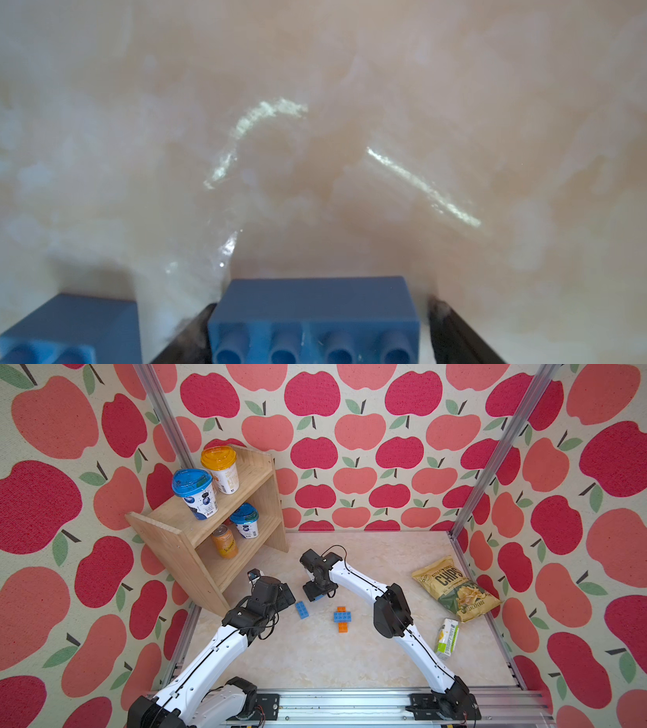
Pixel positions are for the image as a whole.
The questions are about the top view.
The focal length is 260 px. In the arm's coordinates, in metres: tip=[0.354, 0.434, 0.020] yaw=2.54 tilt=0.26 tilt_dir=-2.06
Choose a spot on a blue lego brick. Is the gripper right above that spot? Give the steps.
Blue lego brick: pixel (314, 333)
Spot straight below the gripper: (321, 324)
Offset right in the picture ≈ -0.002 m
Offset up in the picture ≈ 0.011 m, ignoring height (the point only appears below the landing spot because of the viewpoint)
Picture right, in the arm's axes = (cos(yaw), sin(yaw)) = (cos(2.54), sin(2.54)) = (-0.824, 0.566)
Picture up, in the arm's axes = (-sin(yaw), cos(yaw)) = (-0.566, -0.824)
Move = offset right · picture right + offset up · picture up = -0.002 · (-0.824, 0.566) + 0.011 · (-0.566, -0.824) = (-0.005, -0.010) m
New position = tip + move = (0.354, 0.434) + (-0.005, -0.010) = (0.349, 0.424) m
Length of the move = √((-0.005)² + (-0.010)²) = 0.011 m
Lined up (within 0.02 m)? 0.011 < 0.02, so yes
